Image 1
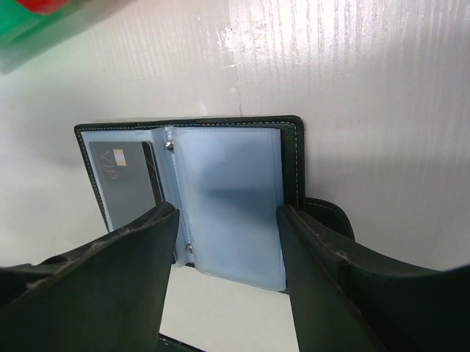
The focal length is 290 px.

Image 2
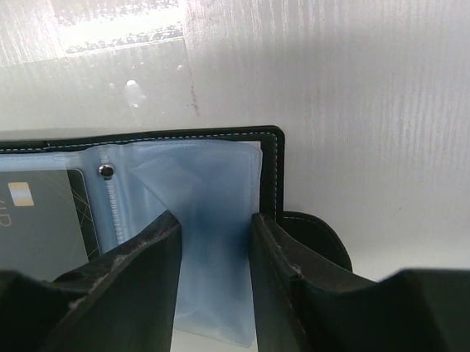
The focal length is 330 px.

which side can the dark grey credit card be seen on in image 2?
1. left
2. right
1.
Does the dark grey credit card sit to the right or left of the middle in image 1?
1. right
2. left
2.
